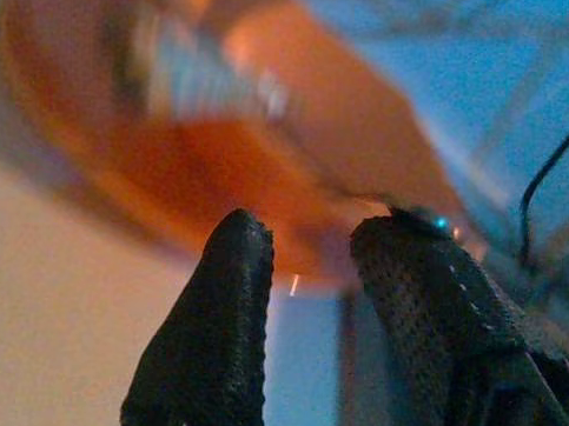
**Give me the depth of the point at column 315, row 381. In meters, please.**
0.185 m

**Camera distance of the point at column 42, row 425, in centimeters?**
11.2 cm

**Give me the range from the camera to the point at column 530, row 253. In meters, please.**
0.463 m

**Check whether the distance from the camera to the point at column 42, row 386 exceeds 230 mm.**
No

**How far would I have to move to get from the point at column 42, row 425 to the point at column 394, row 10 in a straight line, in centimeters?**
36.5 cm

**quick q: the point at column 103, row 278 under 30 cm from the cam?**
Yes

